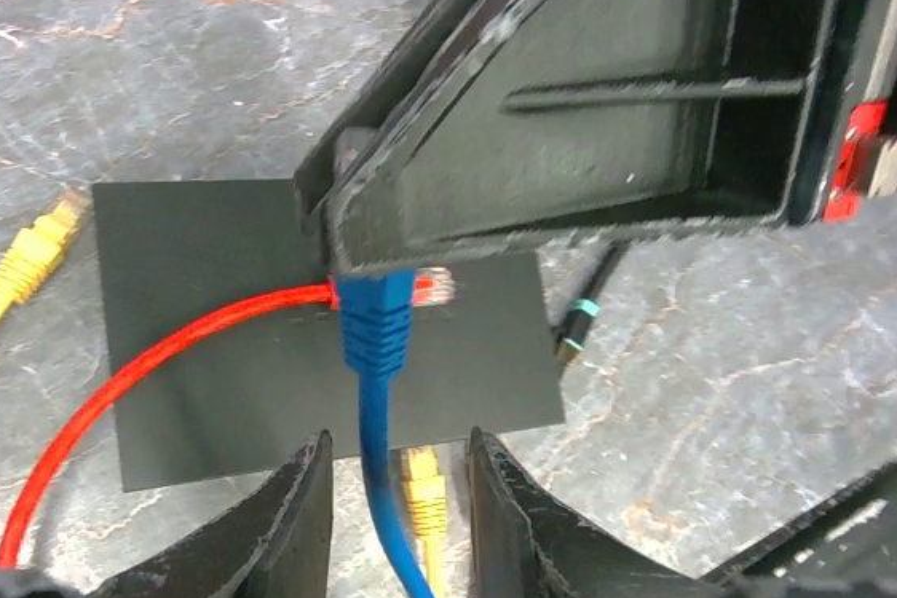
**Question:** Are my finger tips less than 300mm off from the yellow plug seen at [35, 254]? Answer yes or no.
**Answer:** Yes

